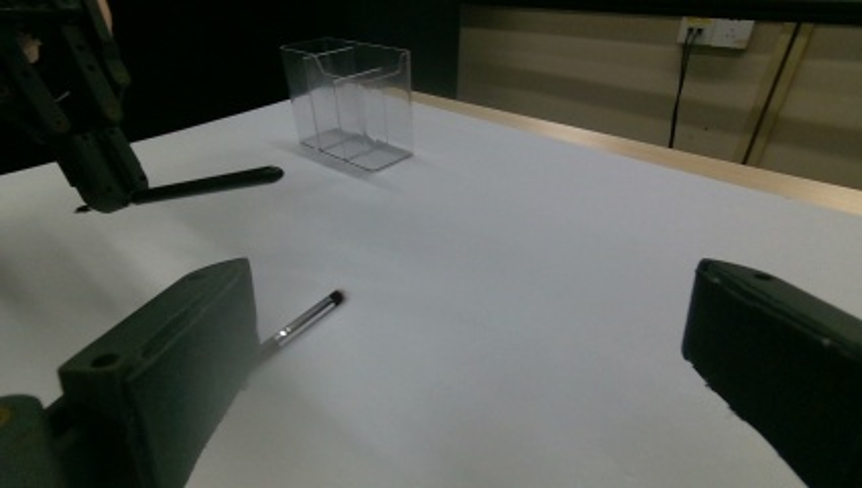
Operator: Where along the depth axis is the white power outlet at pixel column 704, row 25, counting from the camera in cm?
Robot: Approximately 120.7 cm.
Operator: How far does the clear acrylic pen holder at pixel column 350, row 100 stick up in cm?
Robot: I'd say 9.7 cm.
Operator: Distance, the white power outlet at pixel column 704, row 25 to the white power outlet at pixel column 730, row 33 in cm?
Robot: approx 7.0 cm
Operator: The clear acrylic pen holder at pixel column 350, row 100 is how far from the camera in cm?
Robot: Roughly 39.2 cm.
